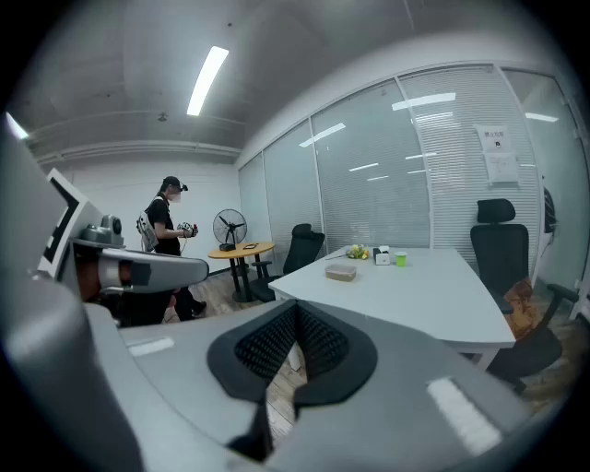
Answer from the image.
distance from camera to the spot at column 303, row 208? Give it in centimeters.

179.9

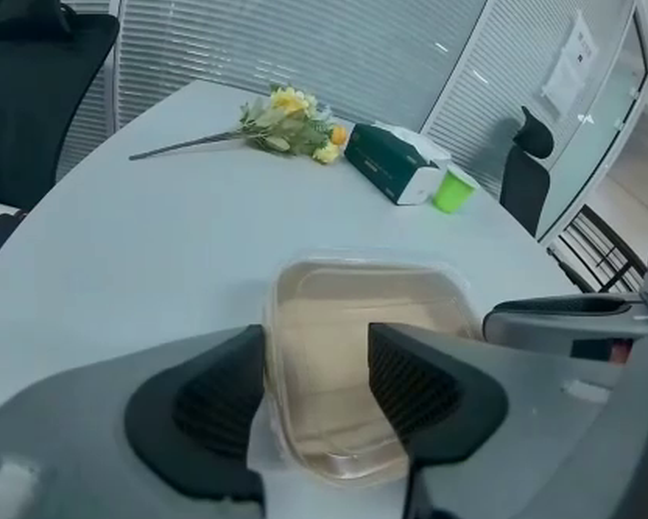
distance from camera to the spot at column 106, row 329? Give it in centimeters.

11.2

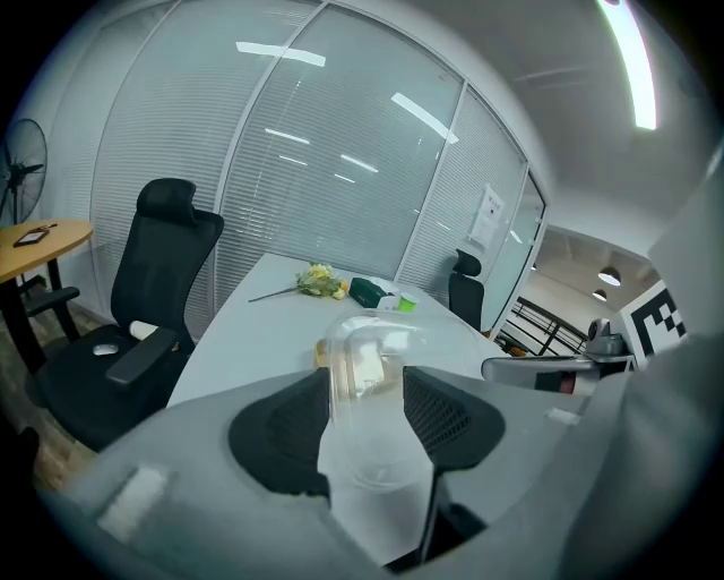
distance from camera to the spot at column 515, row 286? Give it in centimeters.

195.8

